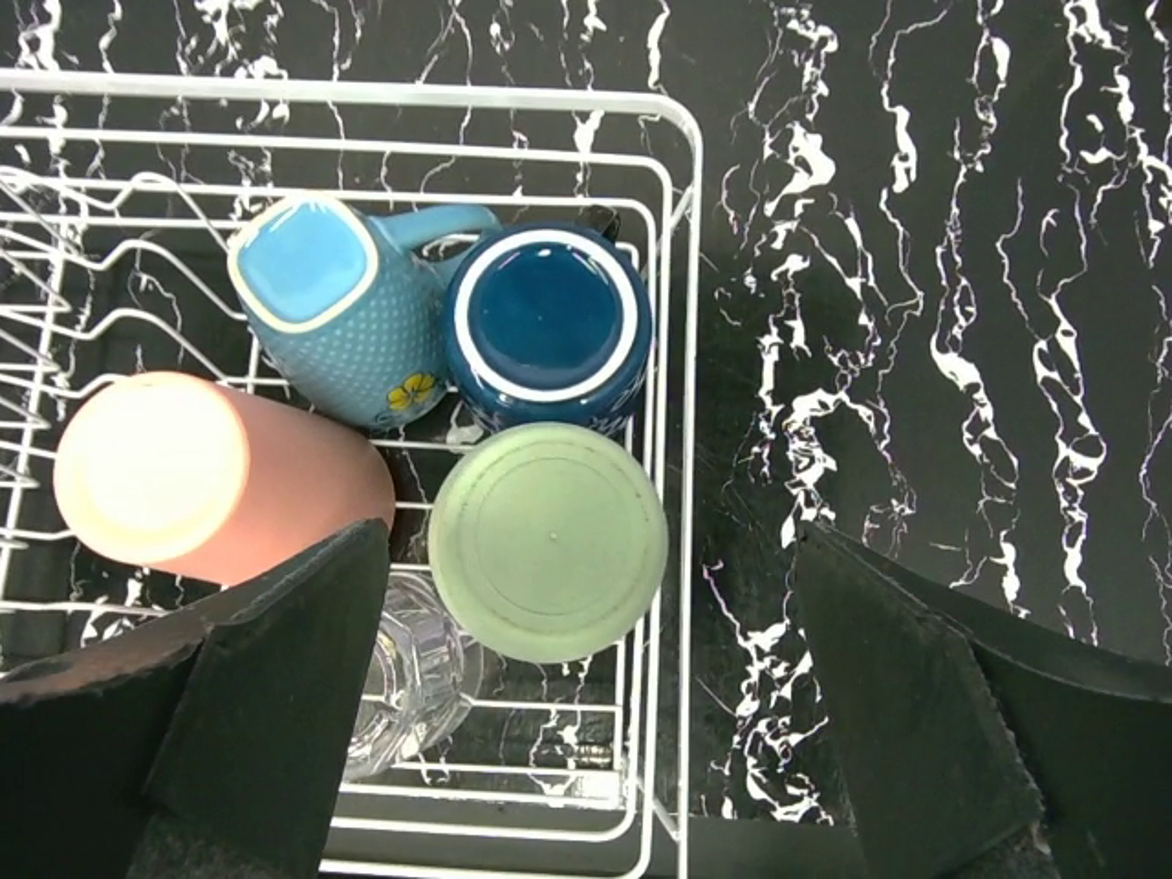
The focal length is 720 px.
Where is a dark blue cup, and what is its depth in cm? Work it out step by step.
Location: (546, 319)
Edge pixels: (445, 324), (650, 330)
Apparent span = sqrt((650 - 445)^2 + (330 - 324)^2) = 205 px
Real span: about 7.9 cm
Distance = focal length * real span / apparent span = 720 * 7.9 / 205 = 27.7 cm
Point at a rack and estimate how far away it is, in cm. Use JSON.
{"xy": [123, 196], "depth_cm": 39.9}
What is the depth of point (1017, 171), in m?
0.396
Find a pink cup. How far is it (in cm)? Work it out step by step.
Location: (193, 477)
Edge pixels: (204, 580), (245, 394)
Apparent span = sqrt((245 - 204)^2 + (580 - 394)^2) = 190 px
Real span: about 6.3 cm
Distance = focal length * real span / apparent span = 720 * 6.3 / 190 = 23.9 cm
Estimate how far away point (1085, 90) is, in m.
0.404
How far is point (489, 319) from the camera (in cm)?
27.6
